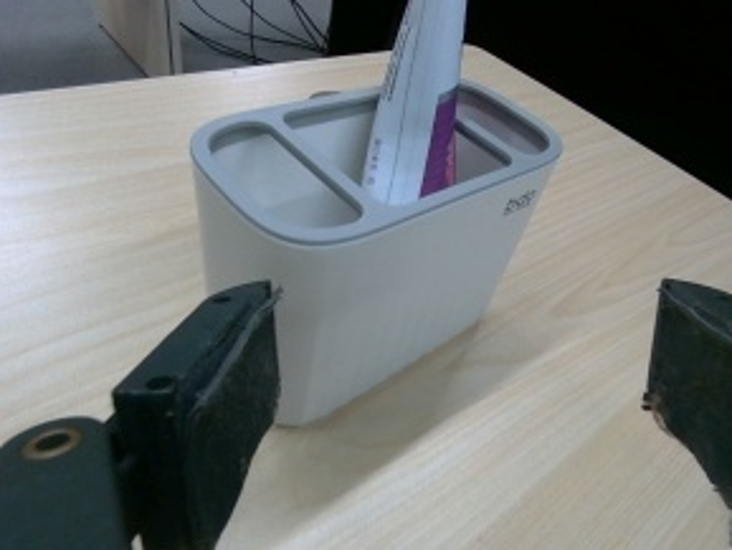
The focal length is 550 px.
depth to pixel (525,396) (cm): 27.4
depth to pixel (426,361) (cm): 28.1
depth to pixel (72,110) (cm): 40.0
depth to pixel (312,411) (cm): 23.2
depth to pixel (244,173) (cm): 21.1
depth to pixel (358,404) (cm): 25.7
